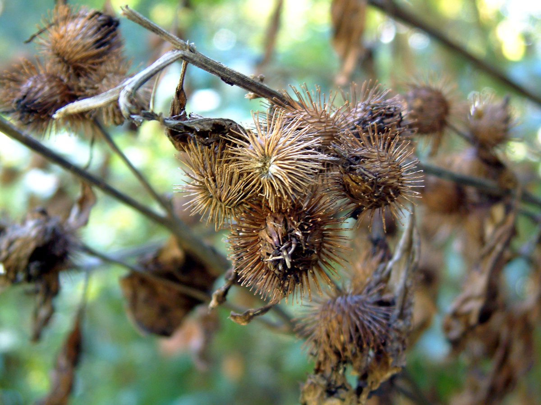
The depth of the spot at pixel x=480, y=113 exceeds that of the spot at pixel x=367, y=186 by 5.5 centimeters.
From the viewpoint of this photo, the spot at pixel x=315, y=227 is 12.1 centimeters away.
The dried seed pod at x=286, y=247 appears at a camera distance of 11.7 centimeters.
The distance from the camera to the spot at pixel x=208, y=133 is 12.0 centimeters.
As the crow flies, the spot at pixel x=208, y=133 to the dried seed pod at x=286, y=247 is 2.6 centimeters.
A straight line from the spot at pixel x=367, y=186 to the spot at pixel x=480, y=113 would be 7.1 centimeters long.
